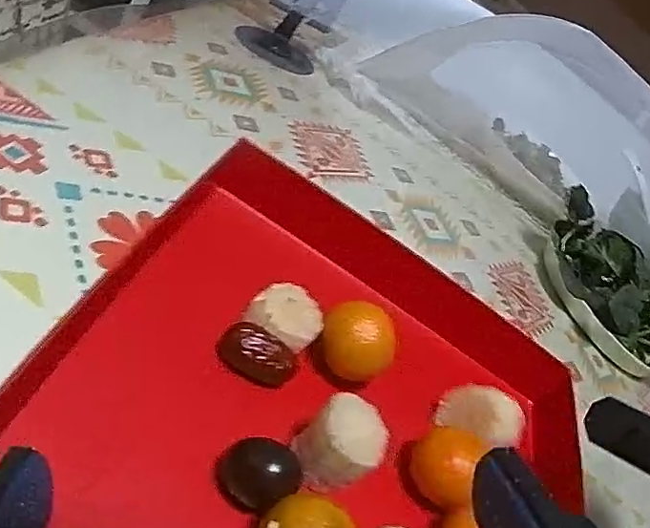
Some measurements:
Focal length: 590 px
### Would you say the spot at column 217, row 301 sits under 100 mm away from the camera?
no

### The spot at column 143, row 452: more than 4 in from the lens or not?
yes

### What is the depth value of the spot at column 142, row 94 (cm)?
34.6 cm

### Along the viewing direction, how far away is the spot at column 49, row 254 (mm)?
221 mm

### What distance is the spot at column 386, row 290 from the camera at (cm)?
32.1 cm

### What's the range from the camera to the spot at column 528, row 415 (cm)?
32.9 cm

